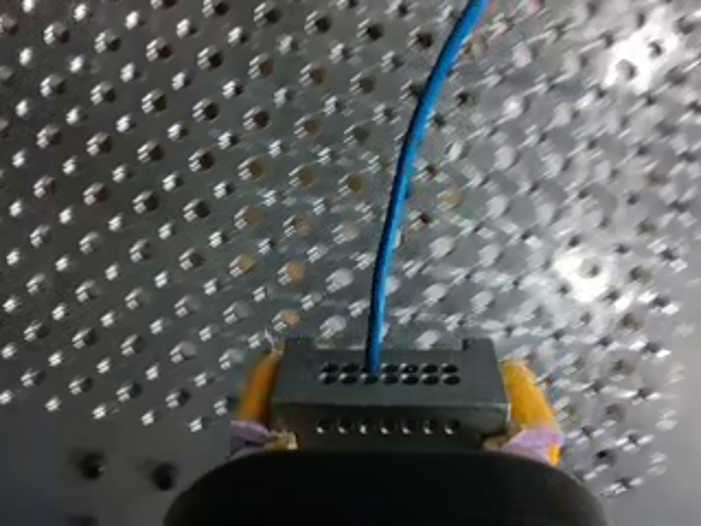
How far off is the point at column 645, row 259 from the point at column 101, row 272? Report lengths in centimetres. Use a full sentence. A string stretched from the point at column 101, row 272 to the point at column 645, row 259 would measure 22.2 cm.
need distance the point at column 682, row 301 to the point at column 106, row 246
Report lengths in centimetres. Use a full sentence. The estimated distance from the point at column 106, row 246 to the point at column 682, row 301 is 23.7 cm.
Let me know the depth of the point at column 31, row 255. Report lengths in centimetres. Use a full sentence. The distance between the lens and the point at column 31, row 255 is 27.4 cm.
